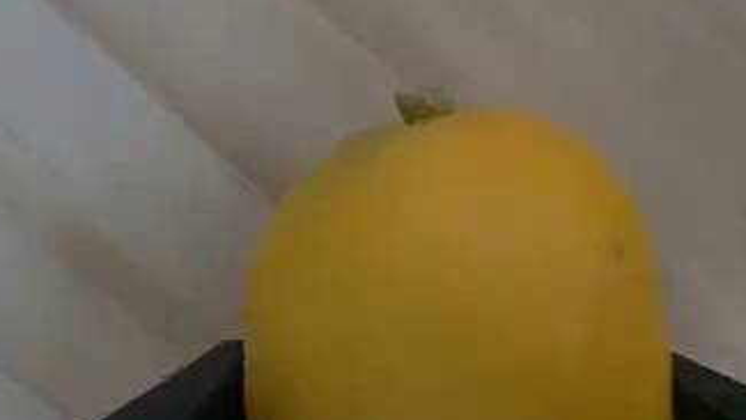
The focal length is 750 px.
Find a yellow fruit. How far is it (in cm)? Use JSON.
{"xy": [462, 409], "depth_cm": 7.8}
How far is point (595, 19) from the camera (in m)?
0.119
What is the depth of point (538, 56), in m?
0.120
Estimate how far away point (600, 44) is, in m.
0.120
